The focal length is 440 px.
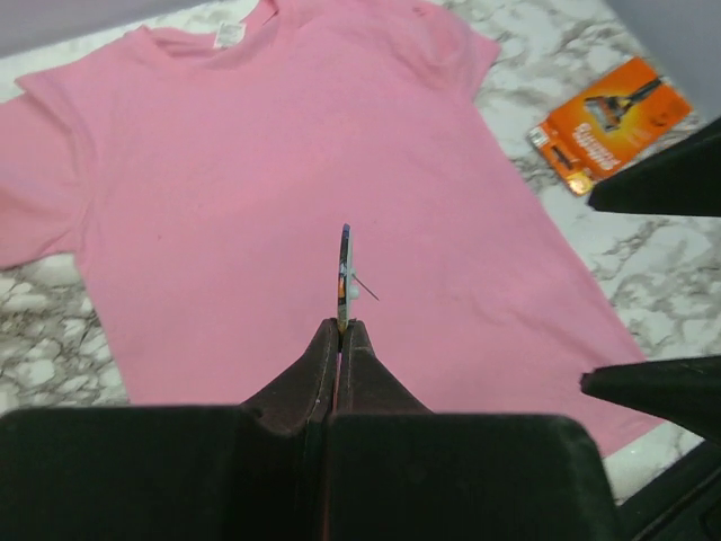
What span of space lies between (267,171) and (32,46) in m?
0.302

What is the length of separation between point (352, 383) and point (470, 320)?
371mm

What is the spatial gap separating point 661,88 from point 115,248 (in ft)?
2.180

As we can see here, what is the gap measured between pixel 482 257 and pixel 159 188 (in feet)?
1.129

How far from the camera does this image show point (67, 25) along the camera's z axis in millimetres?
487

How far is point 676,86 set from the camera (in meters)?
0.611

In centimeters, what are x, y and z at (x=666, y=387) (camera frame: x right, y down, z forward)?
(9.0, 3.3, 13.0)

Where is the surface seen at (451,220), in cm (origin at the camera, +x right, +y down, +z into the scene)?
(9.5, -6.0, 48.0)

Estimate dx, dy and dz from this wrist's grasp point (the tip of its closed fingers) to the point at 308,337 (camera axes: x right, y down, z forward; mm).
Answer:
(-46, 40, 271)

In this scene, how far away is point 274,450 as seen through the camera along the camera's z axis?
44mm

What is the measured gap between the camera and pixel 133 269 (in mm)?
421

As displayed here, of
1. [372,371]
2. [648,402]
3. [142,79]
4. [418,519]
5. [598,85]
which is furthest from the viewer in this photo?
[598,85]

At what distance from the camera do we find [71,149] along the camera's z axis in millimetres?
452

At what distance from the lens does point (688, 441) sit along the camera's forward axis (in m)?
0.436

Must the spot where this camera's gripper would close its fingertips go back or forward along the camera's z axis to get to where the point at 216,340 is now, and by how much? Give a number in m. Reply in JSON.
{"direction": "forward", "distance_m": 0.261}

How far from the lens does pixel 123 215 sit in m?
0.437

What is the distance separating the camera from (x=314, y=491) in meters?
0.058

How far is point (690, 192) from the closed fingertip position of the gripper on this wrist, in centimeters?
14.9

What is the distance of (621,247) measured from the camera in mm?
498

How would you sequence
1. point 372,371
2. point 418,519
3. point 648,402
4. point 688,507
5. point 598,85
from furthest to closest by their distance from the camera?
point 598,85
point 688,507
point 648,402
point 372,371
point 418,519

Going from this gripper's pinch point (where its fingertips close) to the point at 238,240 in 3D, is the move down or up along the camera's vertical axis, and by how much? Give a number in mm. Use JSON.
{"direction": "up", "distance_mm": 54}

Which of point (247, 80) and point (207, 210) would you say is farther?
point (247, 80)

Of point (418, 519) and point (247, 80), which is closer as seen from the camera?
point (418, 519)

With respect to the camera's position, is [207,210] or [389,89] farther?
[389,89]

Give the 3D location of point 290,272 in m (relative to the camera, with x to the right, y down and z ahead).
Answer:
(-0.073, -0.004, 0.439)

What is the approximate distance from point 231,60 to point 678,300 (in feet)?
1.894

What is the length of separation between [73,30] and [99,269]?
11.50 inches
